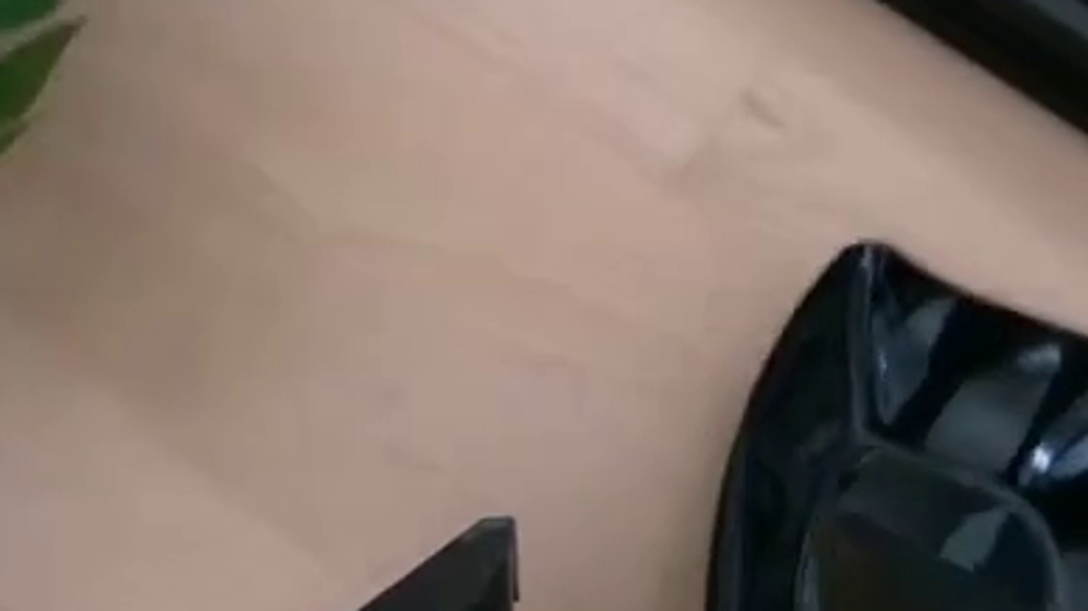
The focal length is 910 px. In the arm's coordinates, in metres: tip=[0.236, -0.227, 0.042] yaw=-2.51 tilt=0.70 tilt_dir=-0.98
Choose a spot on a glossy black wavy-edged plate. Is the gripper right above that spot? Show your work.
Glossy black wavy-edged plate: at (1019, 404)
Going straight down, the gripper lands at: (617, 595)
Error right in the image ≈ 0.061 m
Error up in the image ≈ 0.027 m
Image right, in the arm's axes = (cos(yaw), sin(yaw)) = (cos(-2.51), sin(-2.51)) = (-0.807, -0.590)
Image up, in the arm's axes = (-sin(yaw), cos(yaw)) = (0.590, -0.807)
Move = error right * image right + error up * image up = 0.061 * (-0.807, -0.590) + 0.027 * (0.590, -0.807) = (-0.033, -0.058) m
Goal = tip + move = (0.236, -0.227) + (-0.033, -0.058) = (0.203, -0.285) m
Length of the move = sqrt((-0.033)^2 + (-0.058)^2) = 0.067 m
Lined up (within 0.02 m)? 0.067 >= 0.02, so no
